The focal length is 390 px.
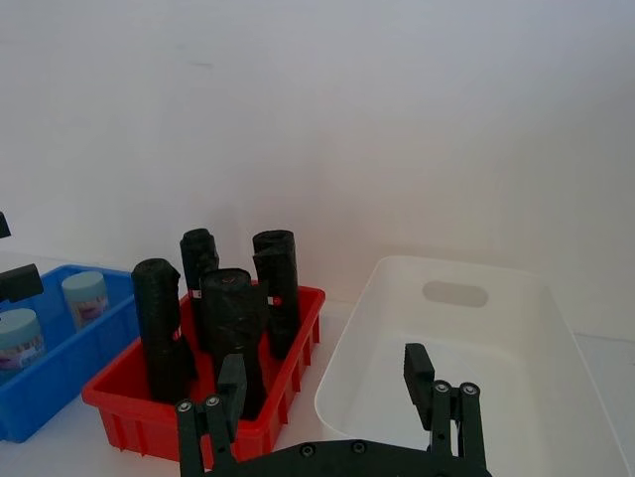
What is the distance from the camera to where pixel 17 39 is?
607mm

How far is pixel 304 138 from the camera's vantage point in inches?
21.39

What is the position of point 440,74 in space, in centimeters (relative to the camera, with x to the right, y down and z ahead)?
(14.9, -19.7, 46.5)

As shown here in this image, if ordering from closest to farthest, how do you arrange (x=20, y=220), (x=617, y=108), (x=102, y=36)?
1. (x=617, y=108)
2. (x=102, y=36)
3. (x=20, y=220)

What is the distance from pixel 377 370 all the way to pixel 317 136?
314mm

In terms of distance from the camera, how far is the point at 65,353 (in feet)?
1.349

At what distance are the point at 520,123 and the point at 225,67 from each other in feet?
1.273

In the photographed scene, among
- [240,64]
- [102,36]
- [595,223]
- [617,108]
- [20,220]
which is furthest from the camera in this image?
[20,220]

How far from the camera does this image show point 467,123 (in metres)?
0.477

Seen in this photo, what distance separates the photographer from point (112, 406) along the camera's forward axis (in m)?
0.335

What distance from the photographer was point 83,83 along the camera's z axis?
606 mm

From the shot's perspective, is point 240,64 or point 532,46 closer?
point 532,46

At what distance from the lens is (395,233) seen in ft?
1.829

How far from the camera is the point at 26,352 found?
441 millimetres

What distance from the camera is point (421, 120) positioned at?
1.613 feet

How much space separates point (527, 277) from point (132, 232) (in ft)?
2.047

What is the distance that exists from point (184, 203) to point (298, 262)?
8.33 inches

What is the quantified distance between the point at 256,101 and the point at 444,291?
14.19 inches

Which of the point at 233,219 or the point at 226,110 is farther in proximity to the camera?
the point at 233,219

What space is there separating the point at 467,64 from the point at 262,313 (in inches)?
14.45

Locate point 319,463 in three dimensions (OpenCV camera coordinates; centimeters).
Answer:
(0.1, 6.0, 10.3)

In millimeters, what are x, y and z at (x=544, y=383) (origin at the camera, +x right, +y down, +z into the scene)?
(227, 143, 385)

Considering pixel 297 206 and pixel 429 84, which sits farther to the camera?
pixel 297 206
